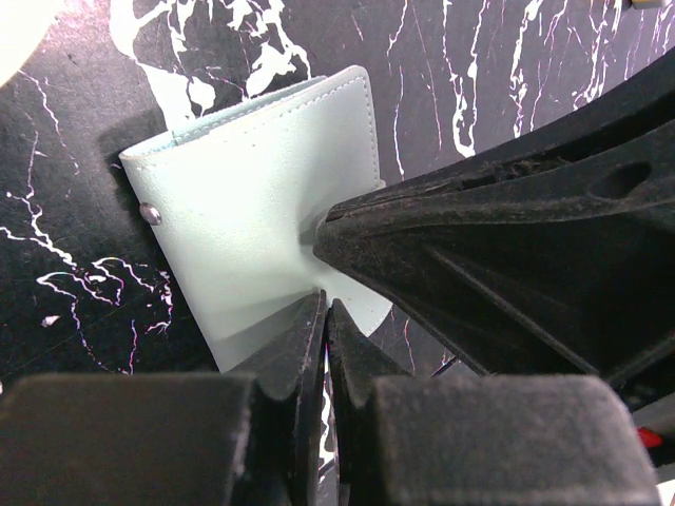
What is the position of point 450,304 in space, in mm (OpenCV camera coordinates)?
(33, 13, 112)

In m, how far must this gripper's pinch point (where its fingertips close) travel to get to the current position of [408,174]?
0.076

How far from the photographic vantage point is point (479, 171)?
0.101 metres

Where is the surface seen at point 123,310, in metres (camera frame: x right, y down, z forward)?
(-0.060, 0.016, 0.120)

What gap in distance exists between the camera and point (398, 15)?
0.153 meters

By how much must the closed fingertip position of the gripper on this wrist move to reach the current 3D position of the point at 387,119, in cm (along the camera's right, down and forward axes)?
(2.5, -7.4, 1.7)

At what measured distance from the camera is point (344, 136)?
13.0 centimetres

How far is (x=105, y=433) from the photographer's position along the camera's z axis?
31mm

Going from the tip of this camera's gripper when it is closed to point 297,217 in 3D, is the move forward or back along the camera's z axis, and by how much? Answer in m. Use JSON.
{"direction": "back", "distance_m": 0.020}

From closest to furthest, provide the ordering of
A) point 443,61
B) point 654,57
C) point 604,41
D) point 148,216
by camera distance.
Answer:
point 148,216 < point 443,61 < point 604,41 < point 654,57

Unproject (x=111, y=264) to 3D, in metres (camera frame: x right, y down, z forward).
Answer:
(-0.060, 0.002, 0.114)

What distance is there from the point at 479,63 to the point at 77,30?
6.59 inches

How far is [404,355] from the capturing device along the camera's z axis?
0.231 meters

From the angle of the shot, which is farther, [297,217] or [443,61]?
[443,61]

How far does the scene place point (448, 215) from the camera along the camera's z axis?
0.305 ft

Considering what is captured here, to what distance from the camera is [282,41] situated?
0.414 feet

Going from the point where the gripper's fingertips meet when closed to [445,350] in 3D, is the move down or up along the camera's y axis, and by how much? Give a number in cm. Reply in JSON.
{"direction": "down", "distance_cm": 4.1}

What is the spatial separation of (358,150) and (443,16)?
81 millimetres

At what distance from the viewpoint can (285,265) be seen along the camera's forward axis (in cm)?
13.3

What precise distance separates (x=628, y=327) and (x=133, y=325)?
0.128 m

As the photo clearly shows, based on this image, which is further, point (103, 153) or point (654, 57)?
point (654, 57)

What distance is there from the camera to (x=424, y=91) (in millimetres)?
175

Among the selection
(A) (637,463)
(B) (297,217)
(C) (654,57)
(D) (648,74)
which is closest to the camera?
(A) (637,463)

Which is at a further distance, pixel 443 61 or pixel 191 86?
pixel 443 61

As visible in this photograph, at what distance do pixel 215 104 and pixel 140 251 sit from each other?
4.7cm

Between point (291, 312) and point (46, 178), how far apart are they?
0.080 m

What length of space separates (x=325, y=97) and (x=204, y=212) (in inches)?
1.89
